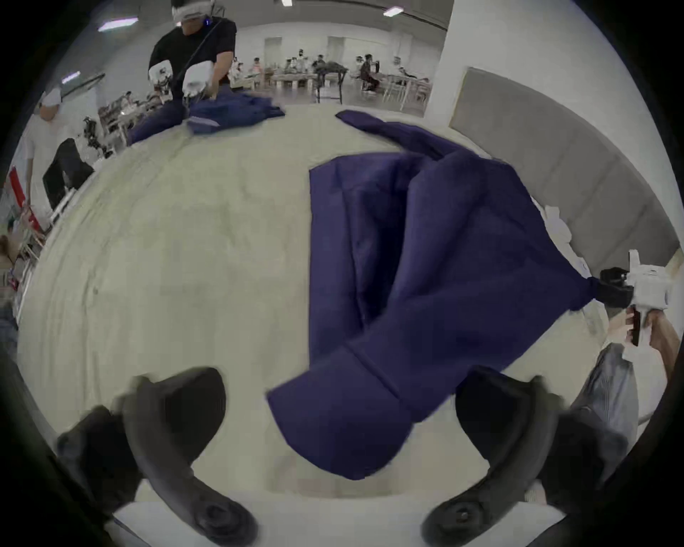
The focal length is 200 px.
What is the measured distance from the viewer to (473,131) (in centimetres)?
65.8

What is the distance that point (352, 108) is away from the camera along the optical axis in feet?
1.998

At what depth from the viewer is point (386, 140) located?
40.4 cm

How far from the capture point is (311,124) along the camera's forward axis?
419 millimetres

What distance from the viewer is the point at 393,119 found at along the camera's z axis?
573 millimetres

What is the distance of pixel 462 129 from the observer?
2.357 ft

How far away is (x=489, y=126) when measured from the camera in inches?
22.03
